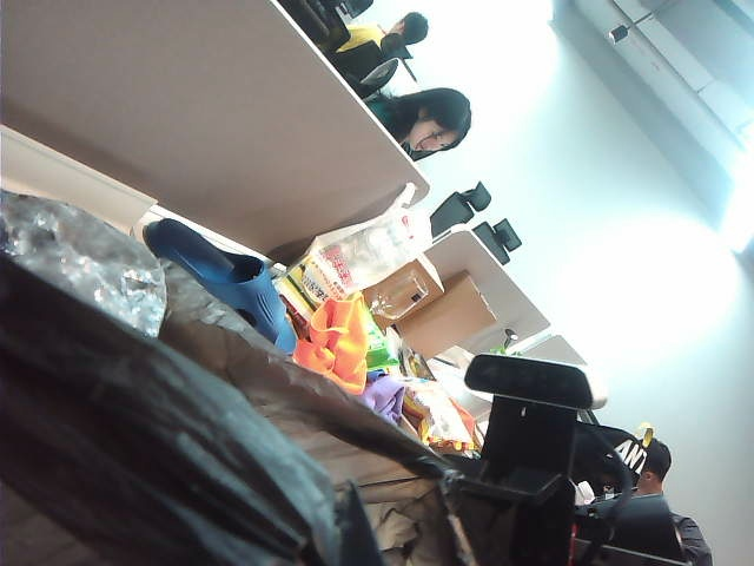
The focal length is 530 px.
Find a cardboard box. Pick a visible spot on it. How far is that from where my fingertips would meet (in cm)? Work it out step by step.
Where the fingertips would meet: pixel (334, 499), depth ≈ 9.5 cm
Cardboard box: pixel (456, 315), depth ≈ 141.1 cm
Forward = object depth − fingertip depth = 141.1 − 9.5 = 131.6 cm
Right of the fingertips ≈ 19.3 cm
Down from the fingertips ≈ 4.4 cm
Distance = √(forward² + right² + down²) = √(131.6² + 19.3² + 4.4²) = 133.1 cm
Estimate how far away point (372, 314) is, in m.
1.090
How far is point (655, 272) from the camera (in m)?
4.695
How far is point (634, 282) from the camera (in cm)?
472.7
